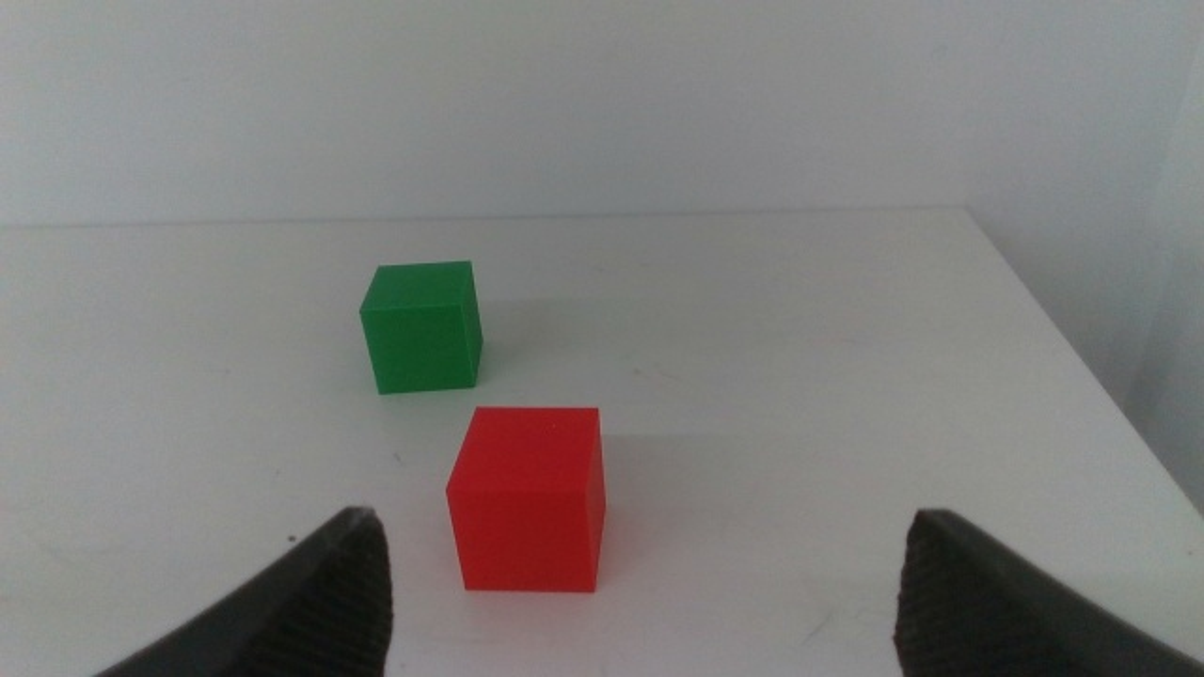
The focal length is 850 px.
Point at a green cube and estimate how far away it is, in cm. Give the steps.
Position in the image: (422, 324)
Endpoints: (416, 263), (426, 390)
Size in the image = √((426 − 416)² + (390 − 263)²) = 127 px
Actual size ≈ 6.7 cm
Depth = focal length × actual size ÷ size in the image = 850 × 6.7 ÷ 127 = 44.8 cm
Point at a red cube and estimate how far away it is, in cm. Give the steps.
Position in the image: (531, 499)
Endpoints: (525, 409), (525, 591)
Size in the image = 591 − 409 = 182 px
Actual size ≈ 6.8 cm
Depth = focal length × actual size ÷ size in the image = 850 × 6.8 ÷ 182 = 31.8 cm
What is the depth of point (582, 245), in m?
0.590
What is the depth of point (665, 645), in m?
0.299
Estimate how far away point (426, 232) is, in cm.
61.7
